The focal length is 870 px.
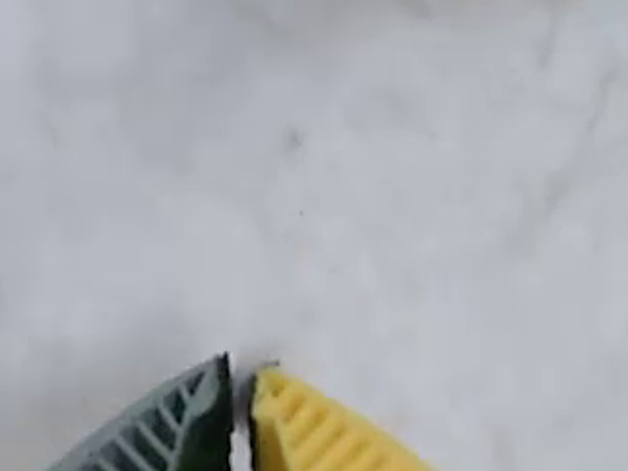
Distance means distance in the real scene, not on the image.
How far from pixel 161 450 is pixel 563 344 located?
0.080 meters

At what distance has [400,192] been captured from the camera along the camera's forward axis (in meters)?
0.174

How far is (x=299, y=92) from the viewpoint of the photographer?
187 millimetres

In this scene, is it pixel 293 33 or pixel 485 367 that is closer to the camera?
pixel 485 367

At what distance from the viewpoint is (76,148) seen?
191mm

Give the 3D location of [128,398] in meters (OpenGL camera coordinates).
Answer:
(-0.036, -0.031, -0.168)

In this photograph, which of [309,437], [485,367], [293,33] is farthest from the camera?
[293,33]

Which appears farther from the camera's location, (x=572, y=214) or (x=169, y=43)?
(x=169, y=43)

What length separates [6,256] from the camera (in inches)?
7.22

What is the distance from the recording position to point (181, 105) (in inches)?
7.50

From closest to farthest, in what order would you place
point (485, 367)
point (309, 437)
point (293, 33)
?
point (309, 437), point (485, 367), point (293, 33)

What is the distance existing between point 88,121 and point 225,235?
0.144ft

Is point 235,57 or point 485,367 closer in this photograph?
point 485,367

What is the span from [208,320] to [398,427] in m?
0.042

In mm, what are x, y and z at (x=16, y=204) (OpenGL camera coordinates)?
(-64, 7, -188)

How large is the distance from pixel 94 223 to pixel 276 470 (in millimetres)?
84

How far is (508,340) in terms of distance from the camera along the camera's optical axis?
160mm

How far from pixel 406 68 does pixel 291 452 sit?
9.8 centimetres

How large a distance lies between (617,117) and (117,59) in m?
0.108

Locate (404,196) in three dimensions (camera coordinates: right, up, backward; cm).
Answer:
(1.8, 0.8, -17.4)

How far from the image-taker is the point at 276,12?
0.195m

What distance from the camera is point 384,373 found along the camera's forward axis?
0.529ft

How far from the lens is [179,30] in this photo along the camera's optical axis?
0.198 meters
